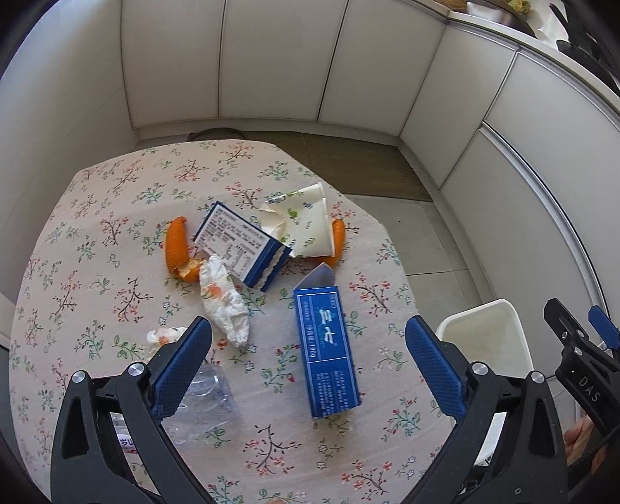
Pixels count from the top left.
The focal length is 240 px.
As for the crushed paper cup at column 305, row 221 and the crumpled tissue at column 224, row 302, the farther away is the crushed paper cup.
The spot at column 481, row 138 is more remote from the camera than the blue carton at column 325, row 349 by thirty-six centimetres.
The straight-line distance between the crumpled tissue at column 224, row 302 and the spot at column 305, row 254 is ten centimetres.
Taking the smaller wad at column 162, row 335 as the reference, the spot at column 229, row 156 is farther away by nineteen centimetres.
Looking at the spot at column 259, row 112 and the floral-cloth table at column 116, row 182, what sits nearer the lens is the floral-cloth table at column 116, row 182.
